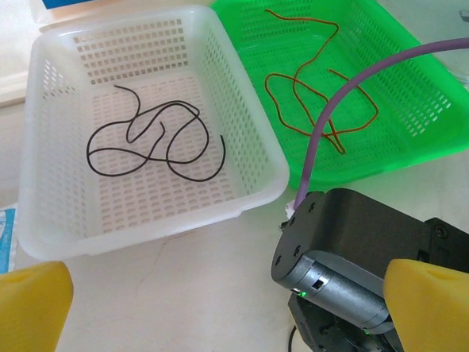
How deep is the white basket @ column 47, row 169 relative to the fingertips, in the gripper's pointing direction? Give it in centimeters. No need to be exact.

23 centimeters

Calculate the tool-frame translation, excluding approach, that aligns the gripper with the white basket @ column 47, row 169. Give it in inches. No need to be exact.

left by 8 inches; down by 3 inches

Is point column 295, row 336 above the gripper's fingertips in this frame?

no

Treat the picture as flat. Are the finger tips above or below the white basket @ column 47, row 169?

below

